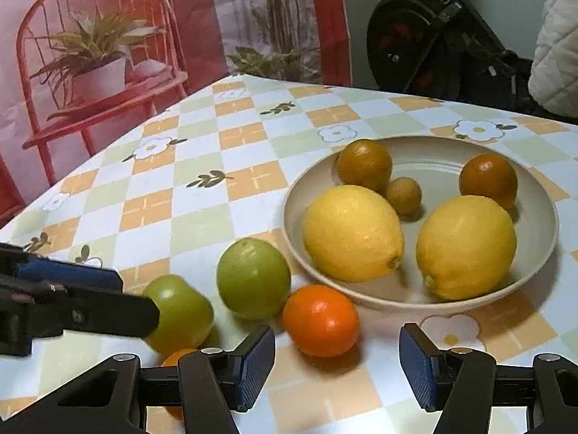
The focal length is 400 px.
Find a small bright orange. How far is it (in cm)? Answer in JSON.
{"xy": [321, 320], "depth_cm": 20.3}
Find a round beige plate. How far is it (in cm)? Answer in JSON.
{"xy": [549, 234], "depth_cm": 24.0}
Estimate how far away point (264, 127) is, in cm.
46.6
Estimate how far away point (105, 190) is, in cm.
39.8
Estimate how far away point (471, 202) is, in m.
0.22
